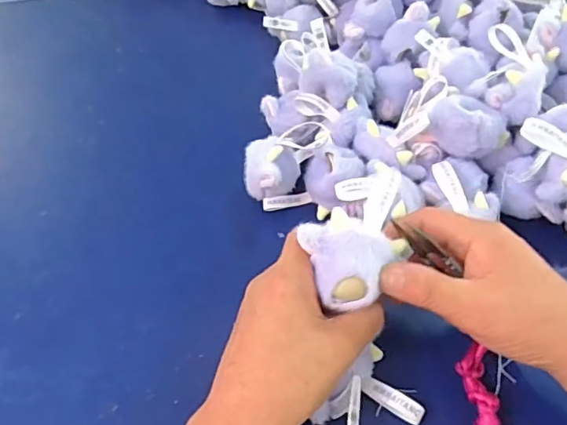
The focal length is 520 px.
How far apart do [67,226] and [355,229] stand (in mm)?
269

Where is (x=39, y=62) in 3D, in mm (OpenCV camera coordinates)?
(-285, -176, 606)

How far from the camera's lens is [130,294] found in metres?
0.40

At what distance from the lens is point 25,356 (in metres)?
0.38

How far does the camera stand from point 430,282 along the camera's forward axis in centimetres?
29.4

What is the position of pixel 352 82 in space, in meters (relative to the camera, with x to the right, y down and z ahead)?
(0.060, -0.113, 0.451)

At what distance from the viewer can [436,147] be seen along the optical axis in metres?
0.42

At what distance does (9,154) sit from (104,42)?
0.613ft

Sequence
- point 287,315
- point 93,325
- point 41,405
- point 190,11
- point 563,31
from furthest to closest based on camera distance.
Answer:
point 190,11 > point 563,31 > point 93,325 > point 41,405 > point 287,315

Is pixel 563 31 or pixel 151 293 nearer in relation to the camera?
pixel 151 293

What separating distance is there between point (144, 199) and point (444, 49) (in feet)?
0.97

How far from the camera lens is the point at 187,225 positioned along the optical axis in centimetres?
44.4

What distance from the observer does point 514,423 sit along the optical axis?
0.33 meters

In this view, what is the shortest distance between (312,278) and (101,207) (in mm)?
238

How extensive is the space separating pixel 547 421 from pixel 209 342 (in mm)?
230

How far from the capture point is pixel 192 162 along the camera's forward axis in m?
0.49

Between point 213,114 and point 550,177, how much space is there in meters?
0.31

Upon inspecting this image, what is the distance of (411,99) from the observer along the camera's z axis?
0.44 metres

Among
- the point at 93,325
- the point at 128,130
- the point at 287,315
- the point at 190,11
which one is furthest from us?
the point at 190,11

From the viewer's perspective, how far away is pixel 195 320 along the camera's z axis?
388mm

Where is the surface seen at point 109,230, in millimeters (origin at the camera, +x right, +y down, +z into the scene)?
(-150, 16, 446)

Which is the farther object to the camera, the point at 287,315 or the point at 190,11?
the point at 190,11
